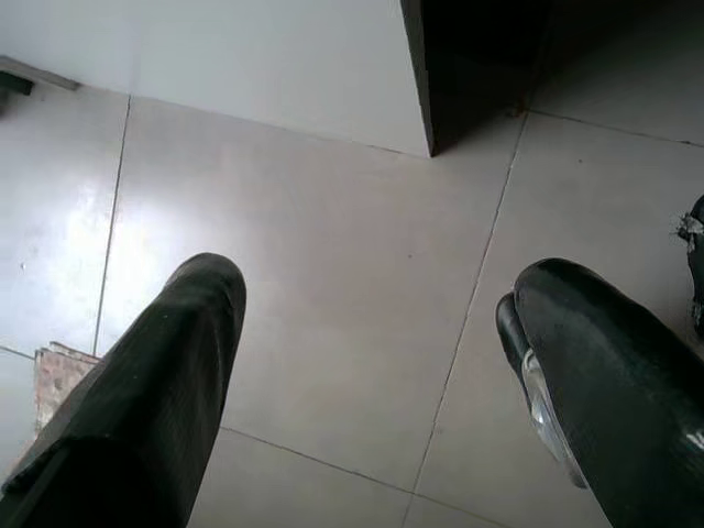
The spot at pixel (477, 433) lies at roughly 67.6 cm from the camera.
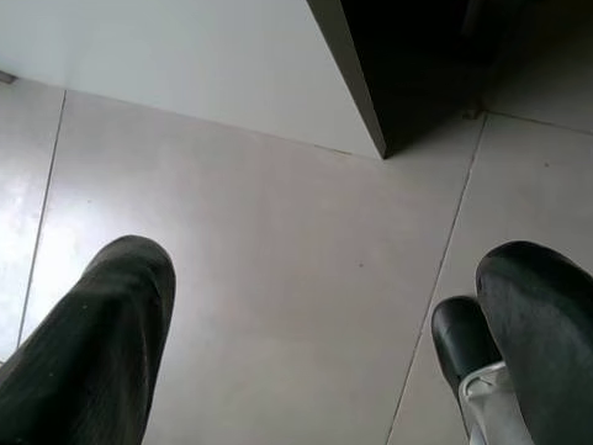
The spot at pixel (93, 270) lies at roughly 8.4 cm from the camera.
